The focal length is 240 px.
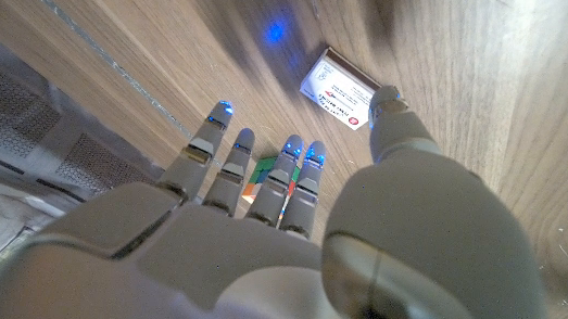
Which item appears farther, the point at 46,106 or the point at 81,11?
the point at 46,106

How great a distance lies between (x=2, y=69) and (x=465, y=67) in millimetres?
622

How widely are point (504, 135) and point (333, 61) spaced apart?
0.122 meters

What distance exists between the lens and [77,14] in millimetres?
241

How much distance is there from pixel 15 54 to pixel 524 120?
658mm

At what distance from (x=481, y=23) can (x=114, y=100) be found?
447 mm

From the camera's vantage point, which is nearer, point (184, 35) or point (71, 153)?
point (184, 35)

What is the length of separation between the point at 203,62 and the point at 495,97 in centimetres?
21.9

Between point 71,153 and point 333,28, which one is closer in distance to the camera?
point 333,28

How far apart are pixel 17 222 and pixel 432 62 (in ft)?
1.835

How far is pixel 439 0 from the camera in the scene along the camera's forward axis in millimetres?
121

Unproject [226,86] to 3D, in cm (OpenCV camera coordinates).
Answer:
(-5.7, -6.7, 23.8)

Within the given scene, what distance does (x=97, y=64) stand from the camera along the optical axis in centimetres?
30.7

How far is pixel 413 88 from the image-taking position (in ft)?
0.535

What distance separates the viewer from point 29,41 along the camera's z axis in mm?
332

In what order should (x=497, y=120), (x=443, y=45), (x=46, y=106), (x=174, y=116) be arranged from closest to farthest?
(x=443, y=45) → (x=497, y=120) → (x=174, y=116) → (x=46, y=106)

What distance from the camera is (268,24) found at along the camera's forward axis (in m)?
0.166

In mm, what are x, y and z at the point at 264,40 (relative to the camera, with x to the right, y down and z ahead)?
(-15, -81, 178)

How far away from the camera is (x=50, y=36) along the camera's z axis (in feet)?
0.981

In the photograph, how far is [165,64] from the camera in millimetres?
249

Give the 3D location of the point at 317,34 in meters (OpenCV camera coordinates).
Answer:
(0.022, -0.075, 0.158)

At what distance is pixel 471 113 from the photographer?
0.161 metres

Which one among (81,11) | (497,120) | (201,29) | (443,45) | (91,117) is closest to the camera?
(443,45)
